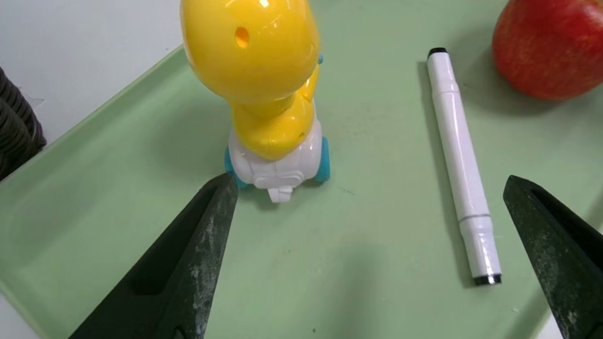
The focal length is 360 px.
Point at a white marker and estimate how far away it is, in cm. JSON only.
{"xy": [465, 180], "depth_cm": 20.1}
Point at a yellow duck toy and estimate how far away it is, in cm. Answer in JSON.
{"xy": [250, 33], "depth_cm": 11.4}
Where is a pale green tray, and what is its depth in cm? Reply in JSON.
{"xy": [351, 308], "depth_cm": 19.1}
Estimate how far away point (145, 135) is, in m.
0.220
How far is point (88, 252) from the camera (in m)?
0.196
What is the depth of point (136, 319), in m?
0.068
